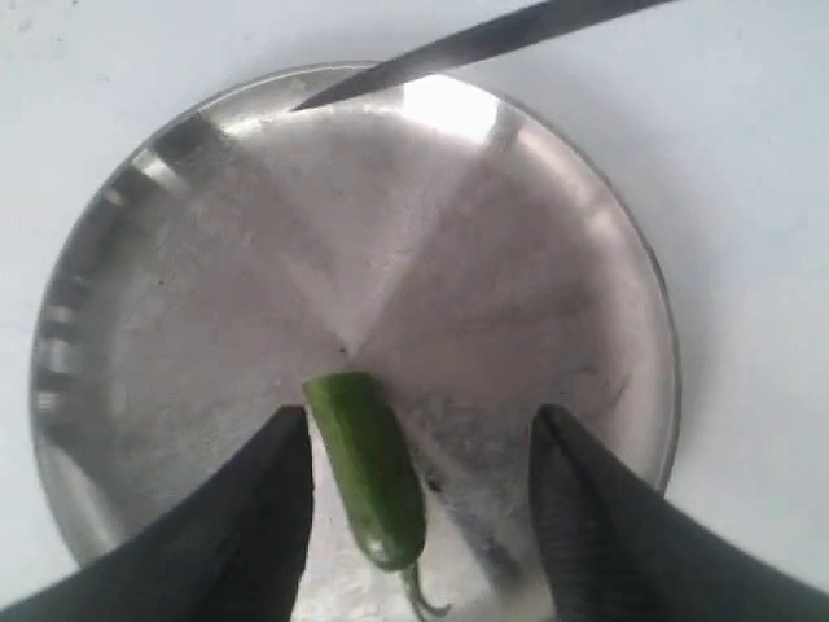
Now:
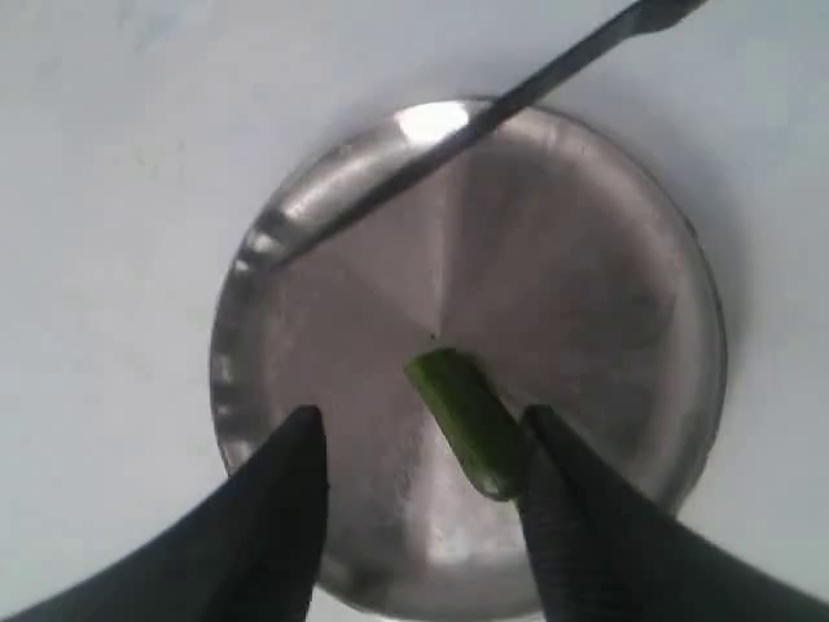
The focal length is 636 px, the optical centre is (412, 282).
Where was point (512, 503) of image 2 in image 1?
[398, 573]
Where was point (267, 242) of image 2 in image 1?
[162, 171]
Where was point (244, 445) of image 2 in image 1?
[62, 424]
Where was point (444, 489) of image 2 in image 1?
[314, 536]
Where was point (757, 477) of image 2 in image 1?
hidden
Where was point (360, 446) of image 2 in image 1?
[220, 461]
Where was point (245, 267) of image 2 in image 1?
[118, 201]
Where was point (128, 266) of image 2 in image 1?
out of view
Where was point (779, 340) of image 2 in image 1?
[725, 455]
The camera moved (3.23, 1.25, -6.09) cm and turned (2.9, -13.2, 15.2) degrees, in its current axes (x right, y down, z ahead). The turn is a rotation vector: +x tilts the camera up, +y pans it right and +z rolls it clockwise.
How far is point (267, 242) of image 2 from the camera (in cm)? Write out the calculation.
Match in image 1: (162, 171)
Lens distortion: small
Corrected for the turn = (162, 171) rotated by (-2.9, 13.2, -15.2) degrees = (305, 256)
Parallax in x = 305 - 267 = 38 px
Pixels from centre = 305 - 412 = -107 px
Depth = (focal length * move right - pixels from centre * move ahead) / parallax = (636 * 3.23 - (-107) * (-6.09)) / 38 = (2054.28 - 651.63) / 38 = 1402.65 / 38 = 36.9 cm
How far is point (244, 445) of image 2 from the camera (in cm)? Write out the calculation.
Match in image 1: (62, 424)
Lens distortion: small
Corrected for the turn = (62, 424) rotated by (-2.9, 13.2, -15.2) degrees = (277, 507)
Parallax in y = 507 - 445 = 62 px
Pixels from centre = 507 - 282 = 225 px
Depth = (focal length * move down - pixels from centre * move ahead) / parallax = (636 * 1.25 - 225 * (-6.09)) / 62 = (795 - (-1370.25)) / 62 = 2165.25 / 62 = 34.9 cm
